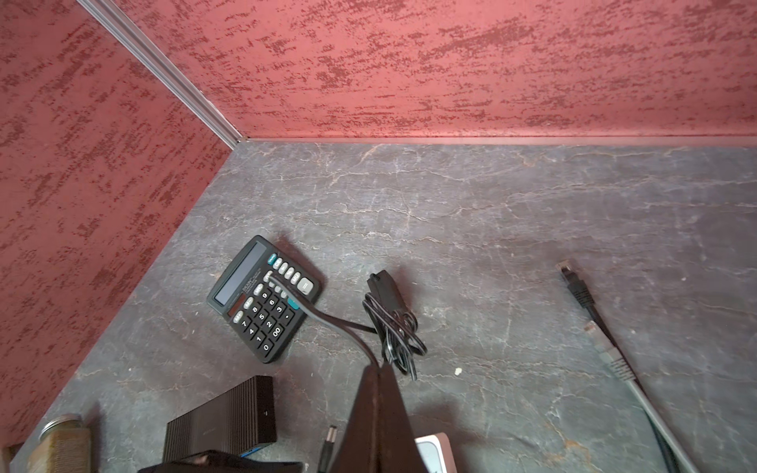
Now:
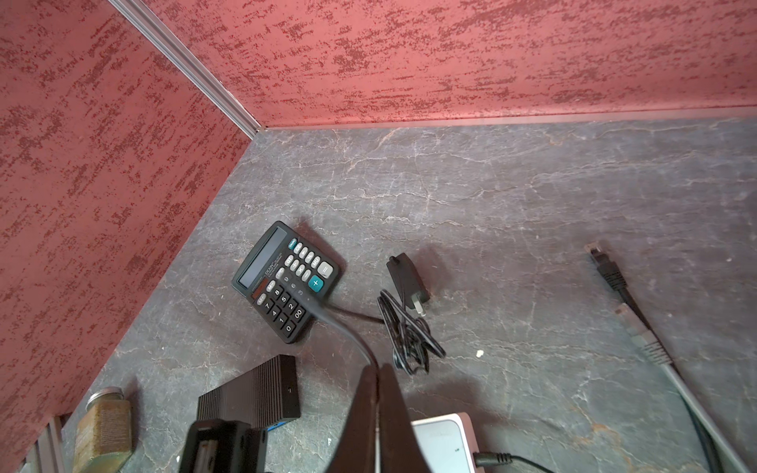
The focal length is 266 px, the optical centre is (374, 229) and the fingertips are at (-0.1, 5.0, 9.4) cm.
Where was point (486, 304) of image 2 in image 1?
[464, 321]
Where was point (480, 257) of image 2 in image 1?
[459, 275]
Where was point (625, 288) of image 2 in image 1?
[593, 306]
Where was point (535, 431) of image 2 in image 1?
[511, 449]
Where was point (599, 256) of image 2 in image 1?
[569, 274]
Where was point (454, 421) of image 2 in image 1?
[432, 443]
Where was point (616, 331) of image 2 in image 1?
[585, 348]
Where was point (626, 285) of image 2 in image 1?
[594, 303]
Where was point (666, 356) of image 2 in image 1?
[630, 373]
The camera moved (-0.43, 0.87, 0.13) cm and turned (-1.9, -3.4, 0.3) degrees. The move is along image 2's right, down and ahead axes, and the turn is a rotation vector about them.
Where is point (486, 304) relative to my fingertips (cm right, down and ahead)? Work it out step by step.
In image 1: (464, 321)
Lens distortion: small
With the camera's turn undone = (464, 321) rotated by (1.9, 3.4, -0.3) degrees = (481, 313)
Disparity in y = 313 − 304 = 9 px, too small to triangulate
Estimated depth ≈ 27.7 cm
Right of the camera ≈ 11.7 cm
Down from the camera ≈ 7.3 cm
Offset = (right, down, depth) − fingertips = (11.7, 7.3, 27.7) − (-0.1, 5.0, 9.4) = (11.8, 2.3, 18.3) cm
Between the fingers? no
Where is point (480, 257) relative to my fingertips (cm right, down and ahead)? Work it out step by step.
In image 1: (459, 275)
Lens distortion: small
With the camera's turn undone = (459, 275) rotated by (1.9, 3.4, -0.3) degrees = (476, 266)
Disparity in y = 266 − 257 = 9 px, too small to triangulate
Estimated depth ≈ 30.1 cm
Right of the camera ≈ 12.1 cm
Down from the camera ≈ 3.0 cm
Offset = (right, down, depth) − fingertips = (12.1, 3.0, 30.1) − (-0.1, 5.0, 9.4) = (12.2, -2.0, 20.7) cm
Between the fingers? no
